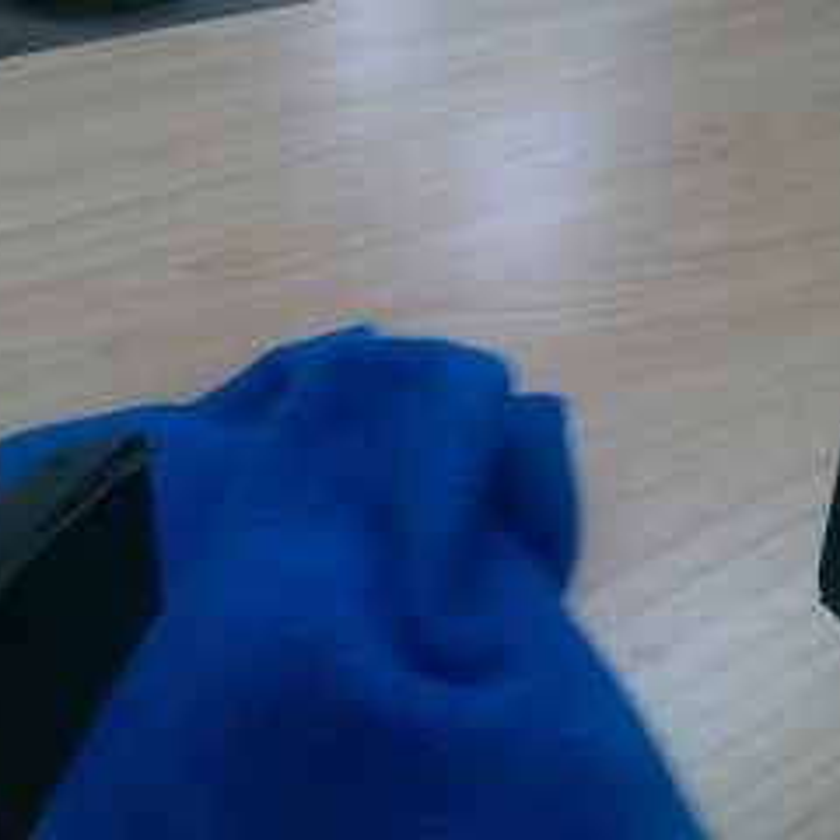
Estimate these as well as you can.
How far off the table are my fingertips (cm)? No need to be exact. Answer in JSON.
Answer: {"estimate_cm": 8}
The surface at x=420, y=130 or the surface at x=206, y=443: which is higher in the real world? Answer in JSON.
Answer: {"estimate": "surface at x=206, y=443"}
